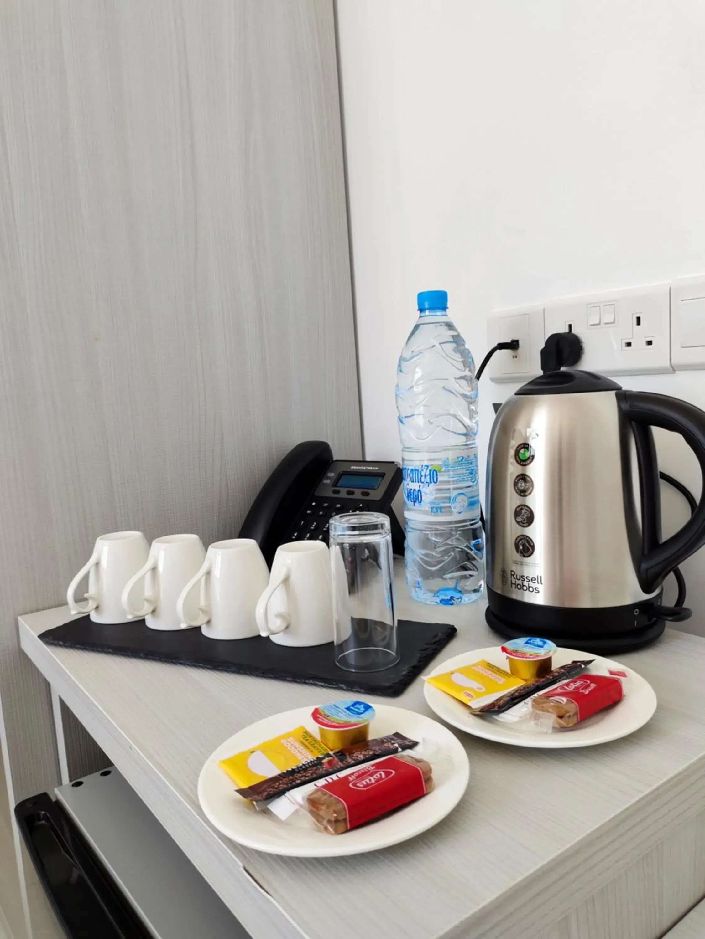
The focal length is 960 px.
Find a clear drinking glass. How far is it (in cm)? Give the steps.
Position in the image: (363, 591)
Opposite edges: (359, 512), (367, 669)
Apparent span = √((367 - 359)² + (669 - 512)²) = 157 px
Physical span ≈ 13.3 cm
Depth = focal length × physical span / apparent span = 960 × 13.3 / 157 = 81.3 cm
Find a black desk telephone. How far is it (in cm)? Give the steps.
Position in the image: (319, 497)
Opposite edges: (243, 521), (399, 476)
Apparent span = √((399 - 243)² + (521 - 476)²) = 162 px
Physical span ≈ 18.5 cm
Depth = focal length × physical span / apparent span = 960 × 18.5 / 162 = 109.6 cm
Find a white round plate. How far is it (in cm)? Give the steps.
Position in the image: (319, 841)
Opposite edges: (202, 806), (469, 774)
Apparent span = √((469 - 202)² + (806 - 774)²) = 269 px
Physical span ≈ 16.3 cm
Depth = focal length × physical span / apparent span = 960 × 16.3 / 269 = 58.2 cm
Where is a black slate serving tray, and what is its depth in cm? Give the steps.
Position in the image: (257, 653)
Opposite edges: (42, 638), (426, 664)
Apparent span = √((426 - 42)² + (664 - 638)²) = 385 px
Physical span ≈ 33.2 cm
Depth = focal length × physical span / apparent span = 960 × 33.2 / 385 = 82.8 cm
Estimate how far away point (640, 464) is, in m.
0.783
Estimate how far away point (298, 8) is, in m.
1.170
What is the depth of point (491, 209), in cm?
103.3
